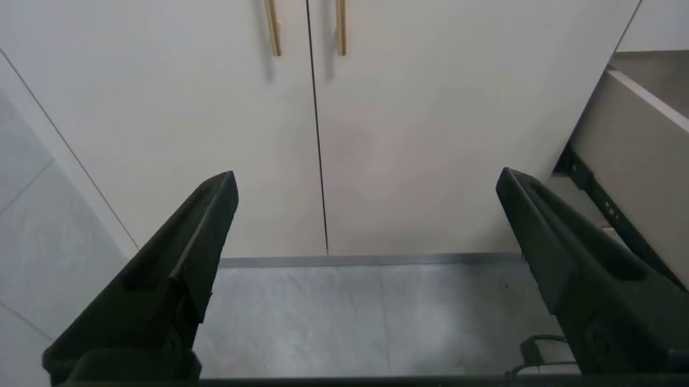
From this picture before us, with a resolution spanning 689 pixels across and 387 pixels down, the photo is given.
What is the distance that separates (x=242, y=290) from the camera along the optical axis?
0.864 meters

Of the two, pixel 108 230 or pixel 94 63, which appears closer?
pixel 94 63

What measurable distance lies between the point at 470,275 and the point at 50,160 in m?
0.904

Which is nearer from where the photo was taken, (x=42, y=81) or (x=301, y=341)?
(x=42, y=81)

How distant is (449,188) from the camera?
66.0 cm

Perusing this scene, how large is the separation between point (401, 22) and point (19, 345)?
711 mm

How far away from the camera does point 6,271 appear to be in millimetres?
489

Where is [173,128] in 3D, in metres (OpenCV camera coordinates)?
(-0.268, -0.109, 0.542)

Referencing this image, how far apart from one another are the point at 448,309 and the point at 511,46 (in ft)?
1.928

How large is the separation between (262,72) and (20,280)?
0.473 meters

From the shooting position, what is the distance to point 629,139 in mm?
486

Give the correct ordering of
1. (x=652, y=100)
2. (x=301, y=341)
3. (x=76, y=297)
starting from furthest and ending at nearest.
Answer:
(x=301, y=341) → (x=76, y=297) → (x=652, y=100)

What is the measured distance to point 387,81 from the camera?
19.78 inches

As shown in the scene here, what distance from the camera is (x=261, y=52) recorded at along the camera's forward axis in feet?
1.528

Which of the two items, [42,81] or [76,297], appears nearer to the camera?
[42,81]

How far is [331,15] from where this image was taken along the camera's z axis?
437mm

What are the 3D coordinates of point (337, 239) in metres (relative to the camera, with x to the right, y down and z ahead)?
(-0.017, 0.089, 0.759)

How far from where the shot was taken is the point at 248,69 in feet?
1.580

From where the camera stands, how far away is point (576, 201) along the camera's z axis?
0.667m

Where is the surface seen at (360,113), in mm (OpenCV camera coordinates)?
(23, -130, 538)

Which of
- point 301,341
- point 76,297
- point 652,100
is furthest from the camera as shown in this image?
point 301,341

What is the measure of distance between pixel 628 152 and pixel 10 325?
0.917m

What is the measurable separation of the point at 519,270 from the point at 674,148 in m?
0.529
